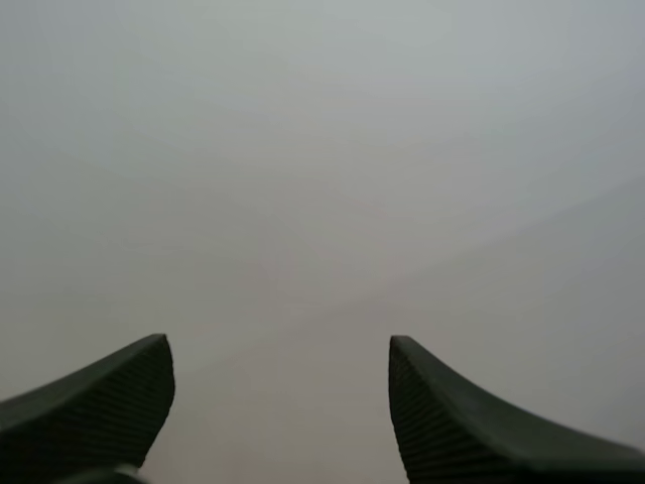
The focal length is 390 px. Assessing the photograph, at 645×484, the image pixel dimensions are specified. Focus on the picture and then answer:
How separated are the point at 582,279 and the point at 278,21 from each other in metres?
0.320

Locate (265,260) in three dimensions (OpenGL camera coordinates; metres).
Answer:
(-0.052, -0.013, -0.340)

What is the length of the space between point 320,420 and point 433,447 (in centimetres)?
33.6

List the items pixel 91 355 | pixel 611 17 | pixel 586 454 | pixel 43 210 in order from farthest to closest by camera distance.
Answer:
pixel 91 355
pixel 43 210
pixel 611 17
pixel 586 454

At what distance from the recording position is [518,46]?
280 millimetres

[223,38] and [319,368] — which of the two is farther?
[319,368]

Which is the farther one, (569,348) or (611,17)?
(569,348)

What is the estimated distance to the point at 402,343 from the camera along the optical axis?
107 mm

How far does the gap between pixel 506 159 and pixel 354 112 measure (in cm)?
12.4

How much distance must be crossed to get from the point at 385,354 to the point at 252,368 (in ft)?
0.416

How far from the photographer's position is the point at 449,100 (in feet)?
0.961

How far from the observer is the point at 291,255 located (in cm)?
33.7

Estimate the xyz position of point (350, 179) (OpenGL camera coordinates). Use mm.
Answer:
(20, 53, -315)

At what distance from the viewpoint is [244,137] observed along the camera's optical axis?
1.022ft

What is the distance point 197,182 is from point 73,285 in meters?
0.162

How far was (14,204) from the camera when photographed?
0.342m

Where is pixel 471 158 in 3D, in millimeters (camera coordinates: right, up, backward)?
(114, 68, -304)

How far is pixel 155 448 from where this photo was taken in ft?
1.348

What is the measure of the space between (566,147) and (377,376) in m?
0.250

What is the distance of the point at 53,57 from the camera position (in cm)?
30.5

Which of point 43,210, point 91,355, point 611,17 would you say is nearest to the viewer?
point 611,17

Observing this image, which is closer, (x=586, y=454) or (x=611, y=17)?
(x=586, y=454)

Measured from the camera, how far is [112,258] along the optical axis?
350 mm
